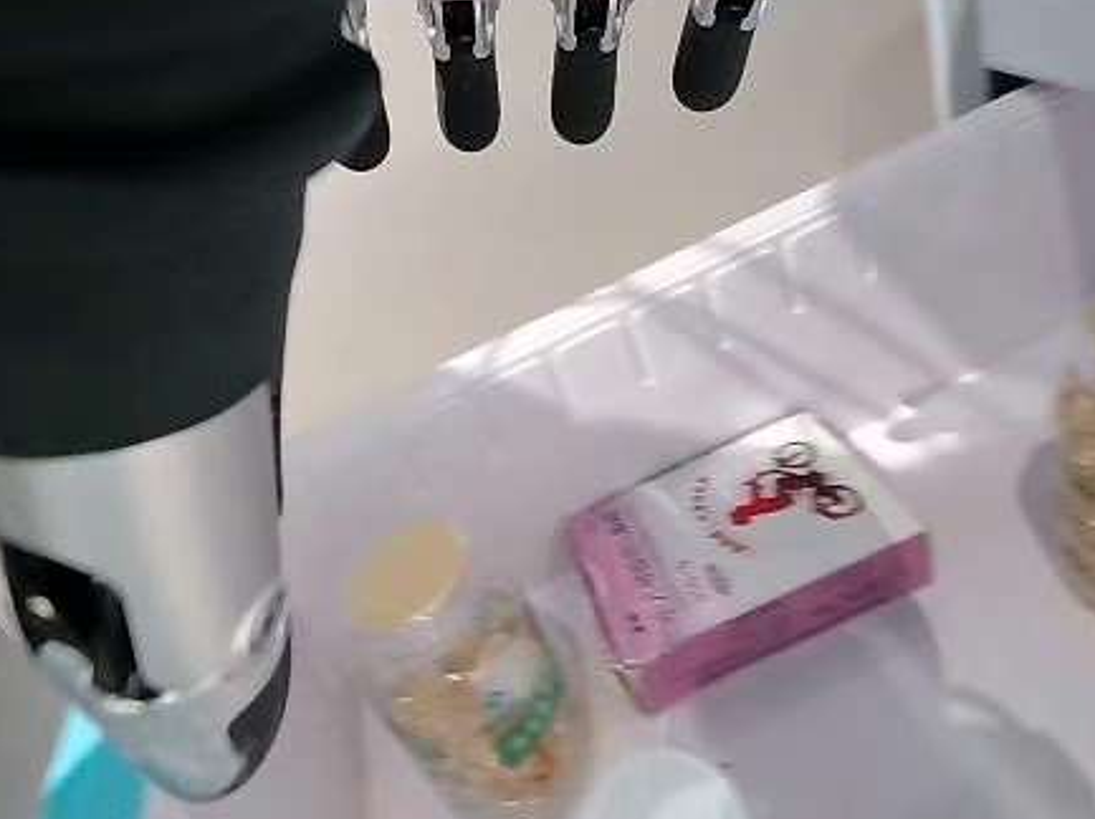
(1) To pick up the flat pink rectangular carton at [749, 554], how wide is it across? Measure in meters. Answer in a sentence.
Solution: Edge to edge, the flat pink rectangular carton at [749, 554] spans 0.076 m.
